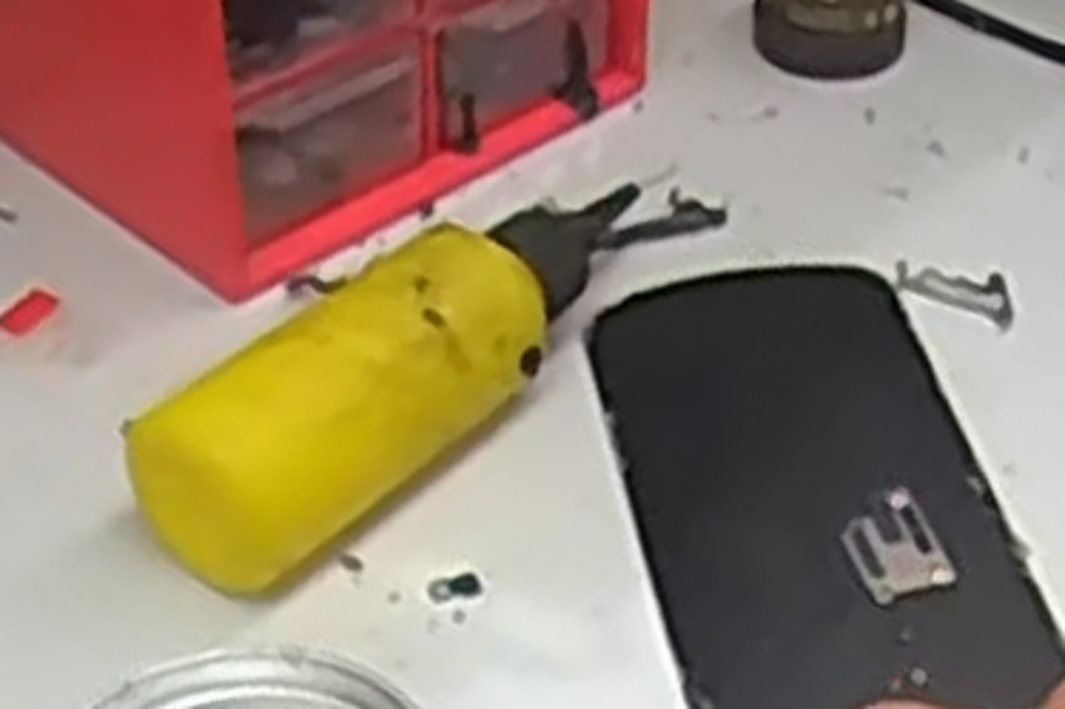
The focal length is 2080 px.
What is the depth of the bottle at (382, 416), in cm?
39.5
